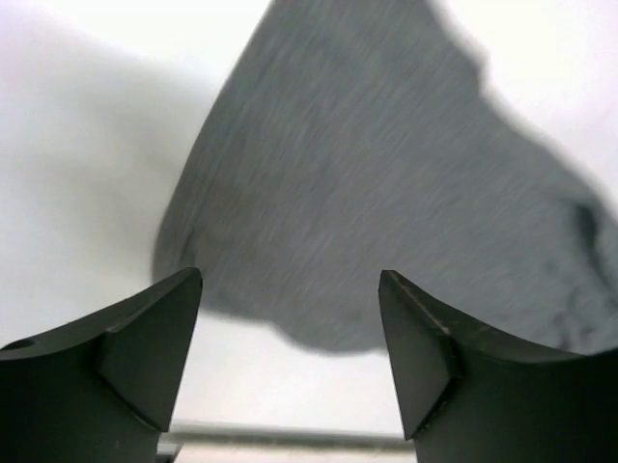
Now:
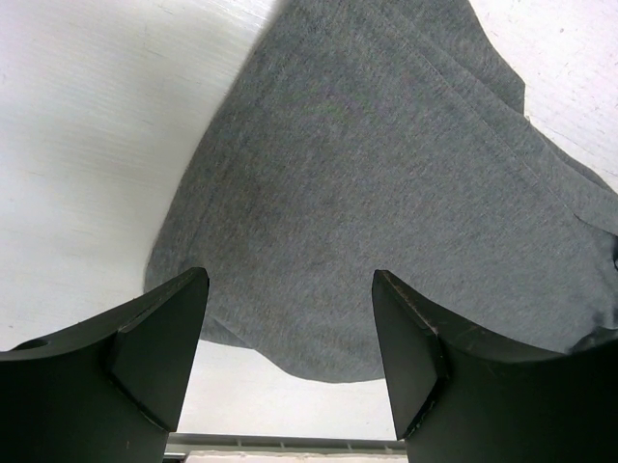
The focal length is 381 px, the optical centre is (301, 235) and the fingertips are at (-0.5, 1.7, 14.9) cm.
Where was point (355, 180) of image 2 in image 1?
[343, 160]
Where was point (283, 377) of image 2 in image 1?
[282, 350]
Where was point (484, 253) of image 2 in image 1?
[459, 222]
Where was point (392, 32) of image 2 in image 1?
[368, 19]
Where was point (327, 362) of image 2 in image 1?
[325, 334]
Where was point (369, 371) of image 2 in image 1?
[367, 341]
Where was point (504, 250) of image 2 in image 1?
[477, 219]
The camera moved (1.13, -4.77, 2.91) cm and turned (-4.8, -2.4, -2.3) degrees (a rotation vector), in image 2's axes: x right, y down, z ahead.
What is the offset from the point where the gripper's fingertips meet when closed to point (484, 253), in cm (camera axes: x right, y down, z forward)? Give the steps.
In image 1: (459, 222)
Lens distortion: small
With the camera's turn undone = (459, 222) rotated by (4.8, 2.4, 2.3) degrees = (480, 196)
Parallax in y = 196 - 253 = -57 px
Pixels from centre = 196 - 235 = -39 px
Depth = (focal length * move down - pixels from centre * move ahead) / parallax = (381 * (-4.77) - (-39) * 2.91) / (-57) = (-1817.37 - (-113.49)) / (-57) = -1703.88 / (-57) = 29.9 cm
Right of the camera = (x - centre x) * depth / focal length = (484 - 301) * 29.9 / 381 = 14.4 cm
Down from the camera = (y - centre y) * depth / focal length = (253 - 235) * 29.9 / 381 = 1.4 cm
Offset = (right, down, depth) - fingertips = (14.4, 1.4, 29.9) - (-0.5, 1.7, 14.9) = (14.9, -0.3, 15.0) cm
Between the fingers? no
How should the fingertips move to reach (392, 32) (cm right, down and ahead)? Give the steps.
In image 1: (368, 19)
Lens distortion: small
With the camera's turn undone = (368, 19) rotated by (4.8, 2.4, 2.3) degrees = (399, -24)
Parallax in y = -24 - 32 = -56 px
Pixels from centre = -24 - 235 = -259 px
Depth = (focal length * move down - pixels from centre * move ahead) / parallax = (381 * (-4.77) - (-259) * 2.91) / (-56) = (-1817.37 - (-753.69)) / (-56) = -1063.68 / (-56) = 19.0 cm
Right of the camera = (x - centre x) * depth / focal length = (392 - 301) * 19.0 / 381 = 4.5 cm
Down from the camera = (y - centre y) * depth / focal length = (32 - 235) * 19.0 / 381 = -10.1 cm
Offset = (right, down, depth) - fingertips = (4.5, -10.1, 19.0) - (-0.5, 1.7, 14.9) = (5.0, -11.8, 4.1) cm
Between the fingers? no
